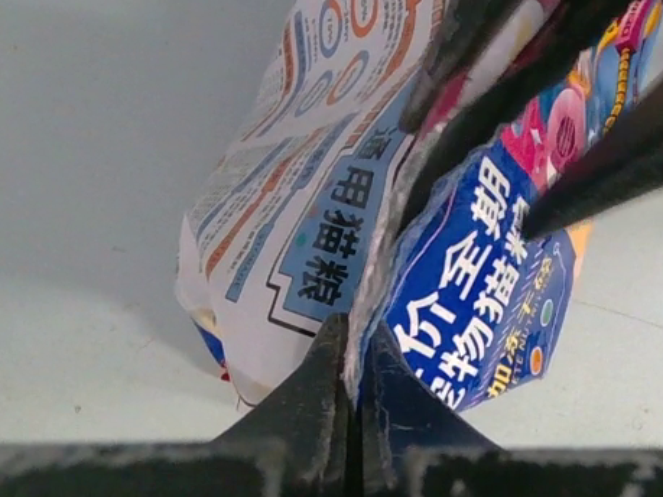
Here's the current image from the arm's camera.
**Estimate how far the point at <610, 163> lies from the point at <218, 74> in the physical scene.**
37.0 cm

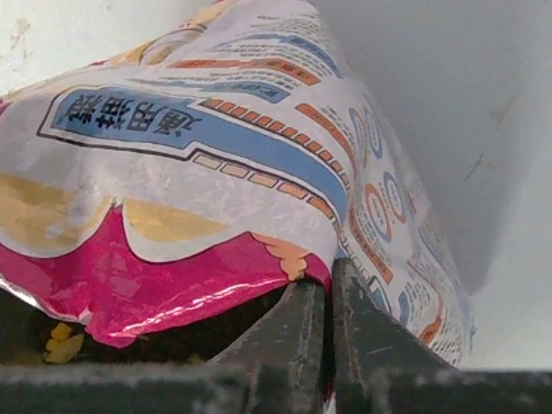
**Estimate how far the point at <49, 0> lies from the point at <279, 223> in the physical scene.**
40.4 cm

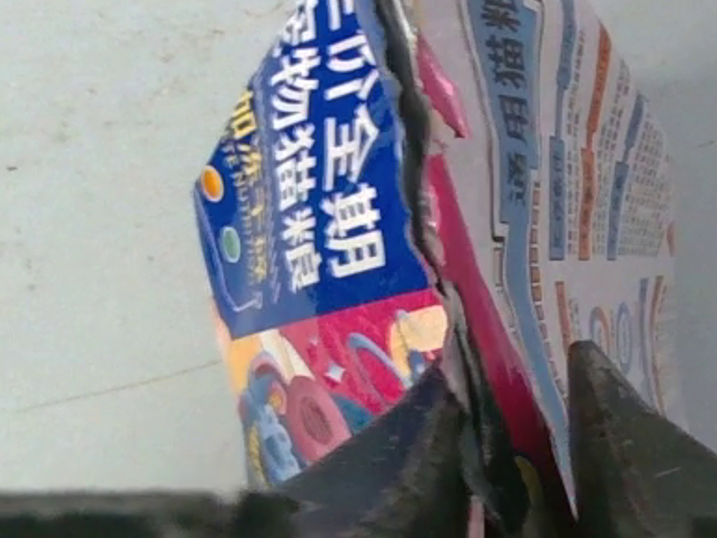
**Estimate how far the point at <90, 388> lies from the point at <626, 464> in the physical scene.**
34.4 cm

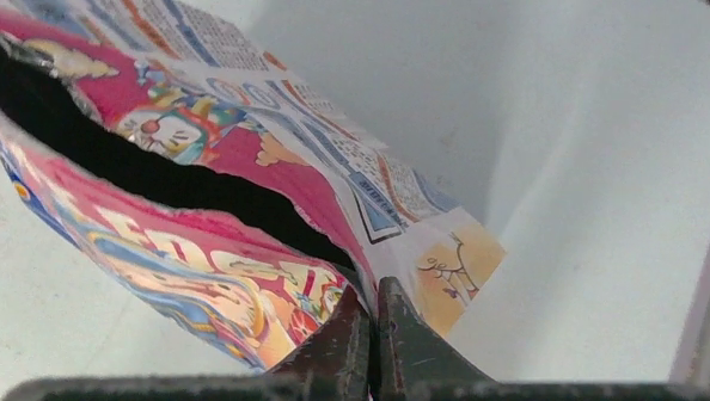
**Estimate how far the point at <528, 207> lies from the point at <274, 36> in the physical scene.**
28.4 cm

